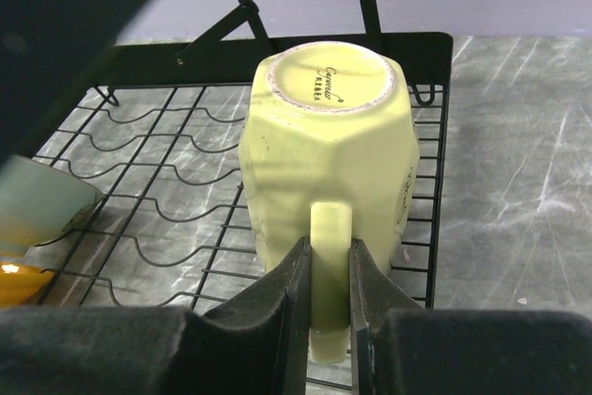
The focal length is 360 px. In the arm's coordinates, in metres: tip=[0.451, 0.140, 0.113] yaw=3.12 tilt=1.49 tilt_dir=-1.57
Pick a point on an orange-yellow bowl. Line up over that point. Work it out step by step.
Orange-yellow bowl: pixel (15, 280)
Where the gripper would land: (330, 243)
Error right in the image ~ -0.231 m
Error up in the image ~ 0.021 m (as if seen from straight overhead; perspective puts the point's pixel below the landing spot)
Image right, in the arm's axes = (cos(yaw), sin(yaw)) = (cos(3.12), sin(3.12)) = (-1.000, 0.022)
Image up, in the arm's axes = (-sin(yaw), cos(yaw)) = (-0.022, -1.000)
Move = error right * image right + error up * image up = -0.231 * (-1.000, 0.022) + 0.021 * (-0.022, -1.000) = (0.231, -0.026) m
Target = tip + move = (0.451, 0.140) + (0.231, -0.026) = (0.682, 0.114) m
Distance to move = sqrt(0.231**2 + (-0.026)**2) = 0.232 m
Lined up already (within 0.02 m)? 0.232 >= 0.02, so no
